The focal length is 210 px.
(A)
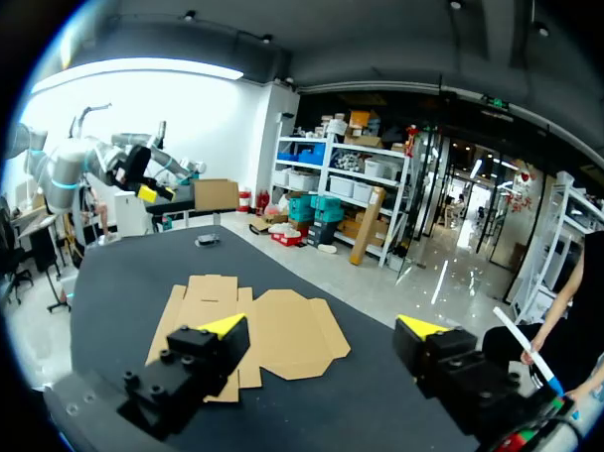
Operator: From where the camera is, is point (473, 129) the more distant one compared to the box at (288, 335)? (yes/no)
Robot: Yes.
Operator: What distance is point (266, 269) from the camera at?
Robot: 0.64 m.
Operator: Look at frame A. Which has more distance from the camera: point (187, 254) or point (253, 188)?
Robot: Point (253, 188).
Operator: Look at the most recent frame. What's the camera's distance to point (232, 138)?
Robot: 3.27 m.
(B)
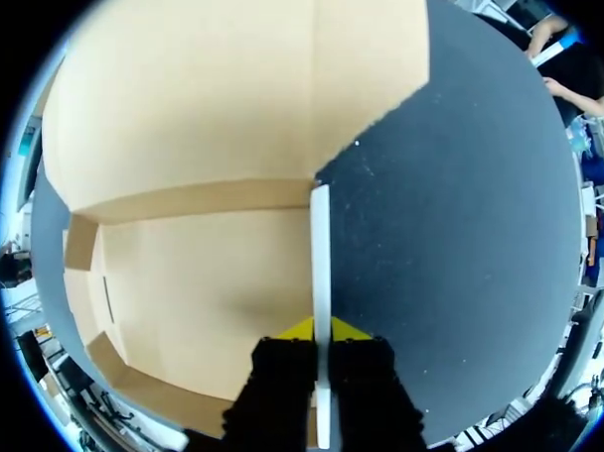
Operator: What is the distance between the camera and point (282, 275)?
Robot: 0.11 m.
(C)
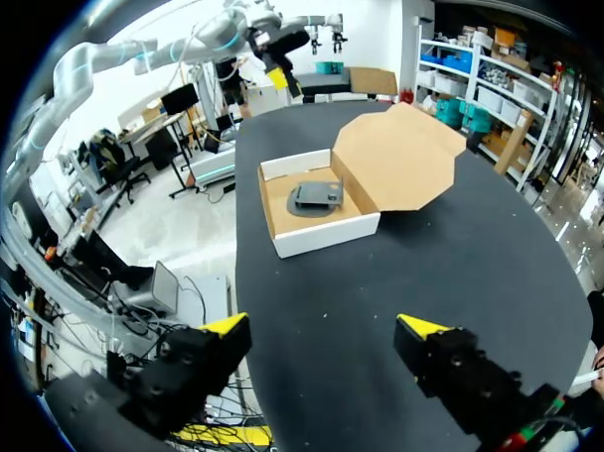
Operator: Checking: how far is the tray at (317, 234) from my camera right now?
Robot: 0.26 m.
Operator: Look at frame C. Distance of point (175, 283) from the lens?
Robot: 0.99 m.
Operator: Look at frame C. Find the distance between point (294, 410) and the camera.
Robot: 0.15 m.
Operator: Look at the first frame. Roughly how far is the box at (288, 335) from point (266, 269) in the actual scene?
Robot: 0.28 m.
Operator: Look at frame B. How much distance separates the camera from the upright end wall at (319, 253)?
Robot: 0.07 m.
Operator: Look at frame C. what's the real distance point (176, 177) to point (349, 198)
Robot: 2.45 m.
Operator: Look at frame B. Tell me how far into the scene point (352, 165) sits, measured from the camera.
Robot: 0.11 m.
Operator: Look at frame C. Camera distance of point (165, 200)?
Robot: 1.84 m.
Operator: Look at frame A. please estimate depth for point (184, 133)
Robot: 2.64 m.
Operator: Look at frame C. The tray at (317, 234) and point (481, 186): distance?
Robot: 0.43 m.
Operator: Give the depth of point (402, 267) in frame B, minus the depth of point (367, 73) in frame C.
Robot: -1.01 m.
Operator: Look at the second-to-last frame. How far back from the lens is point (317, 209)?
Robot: 0.07 m.
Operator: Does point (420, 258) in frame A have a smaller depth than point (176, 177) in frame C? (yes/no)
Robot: No.
